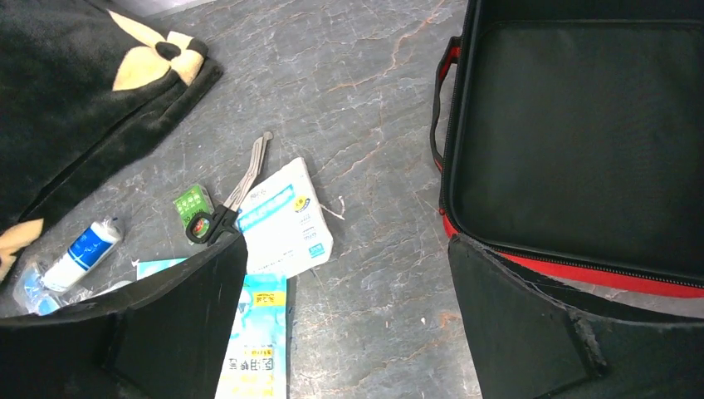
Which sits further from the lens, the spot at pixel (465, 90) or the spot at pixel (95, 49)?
the spot at pixel (95, 49)
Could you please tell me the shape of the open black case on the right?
Rectangular with rounded corners.
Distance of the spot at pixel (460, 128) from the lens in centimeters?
27.1 centimetres
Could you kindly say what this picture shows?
It shows a robot gripper's view of a grey, veined surface with an empty black and red case, scissors, a bottle, some packets and a dark patterned fabric.
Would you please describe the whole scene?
An open, empty black case with red trim sits on the right of a grey, marble-patterned surface. On the left are a pair of scissors, a white and blue packet, a small green item, a white bottle with a blue label and other packaging, with a dark fabric with a pale floral pattern above them. Two dark gripper fingers reach in from the bottom edge.
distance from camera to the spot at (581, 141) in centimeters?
32.1 centimetres
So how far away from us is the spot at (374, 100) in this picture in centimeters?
38.9 centimetres
